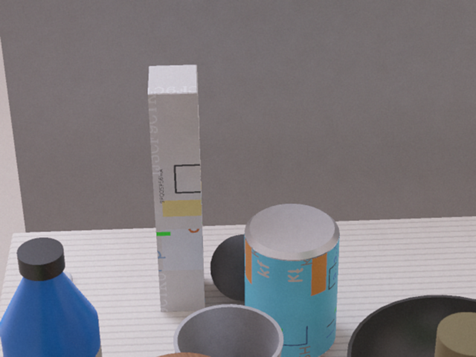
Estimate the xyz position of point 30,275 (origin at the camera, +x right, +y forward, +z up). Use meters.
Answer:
(-0.131, 0.774, -0.061)

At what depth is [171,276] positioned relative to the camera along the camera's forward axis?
1015 mm

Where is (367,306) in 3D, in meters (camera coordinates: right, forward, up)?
(0.110, 1.038, -0.109)

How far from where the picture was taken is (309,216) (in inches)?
37.79

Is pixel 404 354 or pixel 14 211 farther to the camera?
pixel 14 211

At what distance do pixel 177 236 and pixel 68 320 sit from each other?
0.715 ft

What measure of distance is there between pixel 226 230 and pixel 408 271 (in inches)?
6.84

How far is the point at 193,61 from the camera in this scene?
1192 mm

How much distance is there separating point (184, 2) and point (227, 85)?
9.8cm

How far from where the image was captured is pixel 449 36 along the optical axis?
119.0 centimetres

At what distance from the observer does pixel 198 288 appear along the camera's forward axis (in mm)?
1023

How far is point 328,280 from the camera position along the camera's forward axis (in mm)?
943

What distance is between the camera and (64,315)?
2.583 ft

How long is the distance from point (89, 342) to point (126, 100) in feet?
1.48

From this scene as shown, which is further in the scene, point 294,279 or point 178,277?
point 178,277

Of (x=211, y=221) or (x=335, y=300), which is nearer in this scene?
(x=335, y=300)

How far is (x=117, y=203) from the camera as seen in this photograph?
1.28m
